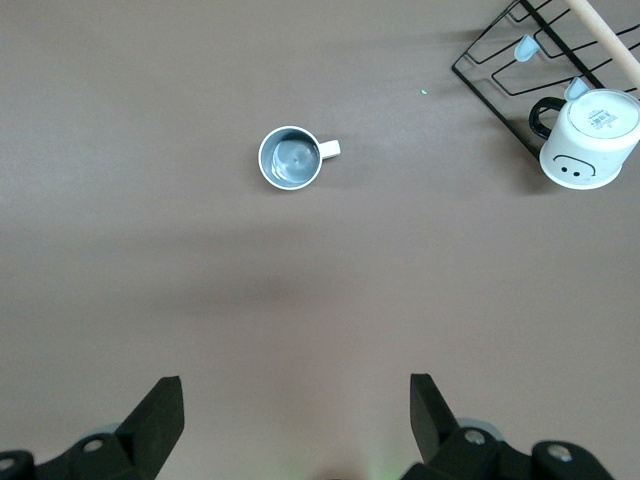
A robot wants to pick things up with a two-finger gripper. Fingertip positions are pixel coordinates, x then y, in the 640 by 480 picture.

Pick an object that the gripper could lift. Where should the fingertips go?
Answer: [[302, 145], [308, 124]]

